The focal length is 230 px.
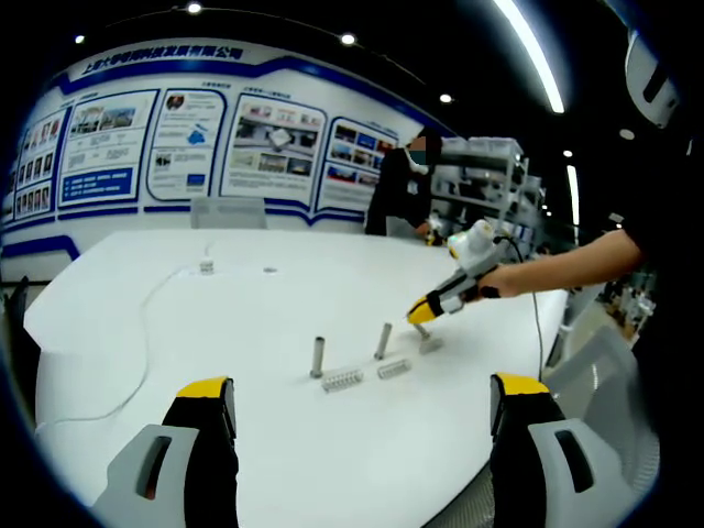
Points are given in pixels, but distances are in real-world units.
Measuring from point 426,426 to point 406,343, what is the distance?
0.174 meters

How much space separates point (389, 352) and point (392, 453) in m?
0.180

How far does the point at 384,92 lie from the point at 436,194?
145.1 centimetres

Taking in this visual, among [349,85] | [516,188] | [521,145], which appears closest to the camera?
[349,85]

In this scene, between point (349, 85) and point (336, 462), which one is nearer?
point (336, 462)

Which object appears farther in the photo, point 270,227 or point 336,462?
point 270,227

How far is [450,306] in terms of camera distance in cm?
33.9

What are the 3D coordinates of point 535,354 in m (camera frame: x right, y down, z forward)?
(0.383, 0.185, 0.375)

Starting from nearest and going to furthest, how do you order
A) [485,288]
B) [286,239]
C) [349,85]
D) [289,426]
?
[289,426]
[485,288]
[286,239]
[349,85]

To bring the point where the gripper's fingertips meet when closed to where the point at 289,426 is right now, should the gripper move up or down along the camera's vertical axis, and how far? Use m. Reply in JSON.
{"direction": "down", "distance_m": 0.100}

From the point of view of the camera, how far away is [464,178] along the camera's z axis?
324.8 cm

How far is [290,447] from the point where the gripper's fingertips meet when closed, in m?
0.137

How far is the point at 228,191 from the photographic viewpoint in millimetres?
1803

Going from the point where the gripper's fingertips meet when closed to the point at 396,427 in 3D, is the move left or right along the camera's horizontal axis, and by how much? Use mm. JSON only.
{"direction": "right", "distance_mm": 38}

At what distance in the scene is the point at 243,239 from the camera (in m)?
0.840

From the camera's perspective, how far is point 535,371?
31.9 centimetres

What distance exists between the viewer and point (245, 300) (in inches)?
16.15

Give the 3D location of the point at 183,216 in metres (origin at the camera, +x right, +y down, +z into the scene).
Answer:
(-1.582, -0.480, 1.623)

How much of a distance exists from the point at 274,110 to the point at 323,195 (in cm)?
105.5

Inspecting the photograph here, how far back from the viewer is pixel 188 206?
64.00 inches

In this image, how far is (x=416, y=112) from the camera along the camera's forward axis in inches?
103.20

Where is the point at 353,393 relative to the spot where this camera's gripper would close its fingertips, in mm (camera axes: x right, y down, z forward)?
(-10, 91, 139)

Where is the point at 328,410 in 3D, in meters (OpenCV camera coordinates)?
(-0.034, 0.156, 0.222)

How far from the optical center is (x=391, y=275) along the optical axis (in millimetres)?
733

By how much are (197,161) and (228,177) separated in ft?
1.157

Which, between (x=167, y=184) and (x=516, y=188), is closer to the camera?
(x=167, y=184)

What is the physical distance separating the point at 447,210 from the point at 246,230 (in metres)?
2.952
